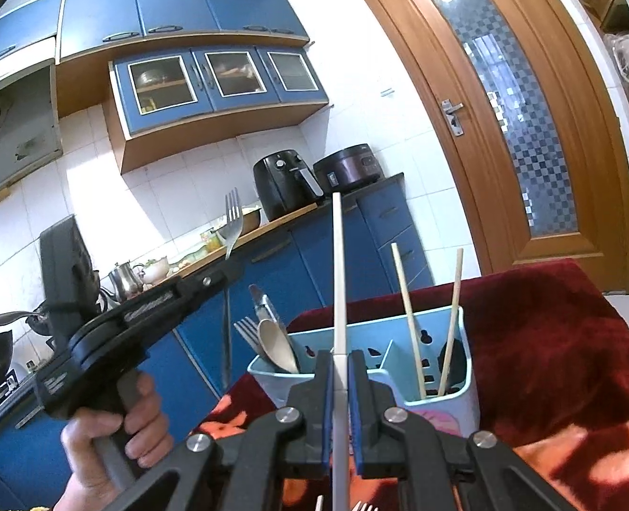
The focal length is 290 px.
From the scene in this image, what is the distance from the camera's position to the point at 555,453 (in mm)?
116

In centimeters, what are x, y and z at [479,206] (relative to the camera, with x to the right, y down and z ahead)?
(77.0, -24.9, 120.1)

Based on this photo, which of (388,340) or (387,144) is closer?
(388,340)

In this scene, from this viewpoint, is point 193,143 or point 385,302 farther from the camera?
point 193,143

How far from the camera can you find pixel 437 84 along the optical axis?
108.0cm

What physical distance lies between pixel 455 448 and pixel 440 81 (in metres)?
1.421

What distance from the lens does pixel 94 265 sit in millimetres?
923

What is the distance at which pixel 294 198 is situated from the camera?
3.936 feet

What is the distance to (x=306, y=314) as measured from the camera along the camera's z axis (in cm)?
62.7

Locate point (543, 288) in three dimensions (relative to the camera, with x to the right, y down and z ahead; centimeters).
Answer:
(31.7, 3.8, 30.9)

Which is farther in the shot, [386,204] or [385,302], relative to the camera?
[386,204]

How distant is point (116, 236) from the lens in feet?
3.280

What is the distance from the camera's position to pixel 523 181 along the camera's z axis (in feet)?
3.300

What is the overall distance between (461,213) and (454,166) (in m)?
0.241

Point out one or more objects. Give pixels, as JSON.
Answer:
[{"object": "upright white chopstick", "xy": [337, 289]}, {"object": "blue caddy", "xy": [459, 392]}]

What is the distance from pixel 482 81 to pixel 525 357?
1.233 meters

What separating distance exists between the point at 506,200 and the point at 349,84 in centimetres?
99.4

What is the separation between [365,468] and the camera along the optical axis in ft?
0.199
